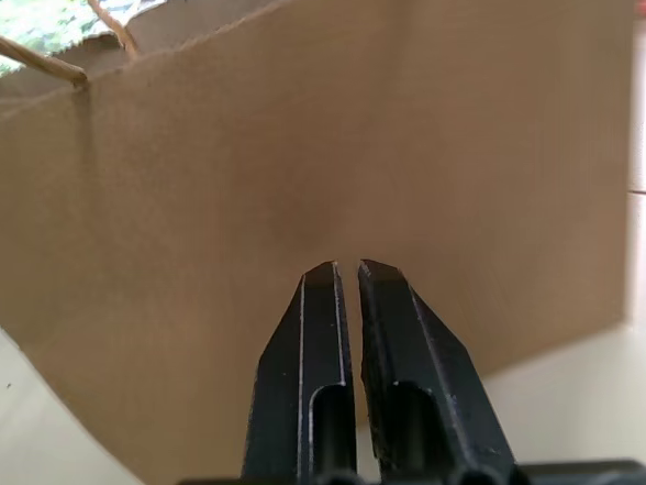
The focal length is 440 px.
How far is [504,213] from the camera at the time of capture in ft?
0.377

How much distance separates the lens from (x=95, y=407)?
12.3cm

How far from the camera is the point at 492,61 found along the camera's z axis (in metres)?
0.097

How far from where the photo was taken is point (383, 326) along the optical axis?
72 millimetres

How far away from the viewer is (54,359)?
0.377ft

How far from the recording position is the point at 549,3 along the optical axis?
0.094 m

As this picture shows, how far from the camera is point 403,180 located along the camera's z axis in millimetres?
104

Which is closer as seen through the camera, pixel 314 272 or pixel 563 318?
pixel 314 272

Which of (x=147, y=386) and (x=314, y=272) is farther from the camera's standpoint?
(x=147, y=386)

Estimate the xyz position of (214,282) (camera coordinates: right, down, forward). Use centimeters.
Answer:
(-2.8, 1.0, 10.9)

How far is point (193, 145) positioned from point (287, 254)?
1.32 inches

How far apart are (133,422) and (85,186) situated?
0.074 metres

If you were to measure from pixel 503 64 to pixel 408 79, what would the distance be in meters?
0.022

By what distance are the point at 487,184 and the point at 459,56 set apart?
3.2cm

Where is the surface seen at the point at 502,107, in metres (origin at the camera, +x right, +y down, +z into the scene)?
(0.042, -0.032, 0.102)

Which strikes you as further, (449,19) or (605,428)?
(605,428)

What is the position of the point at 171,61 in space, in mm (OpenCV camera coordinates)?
(-31, -37, 87)

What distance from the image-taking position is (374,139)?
0.324ft

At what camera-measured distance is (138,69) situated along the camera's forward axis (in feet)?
0.286

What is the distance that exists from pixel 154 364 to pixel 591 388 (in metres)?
0.142
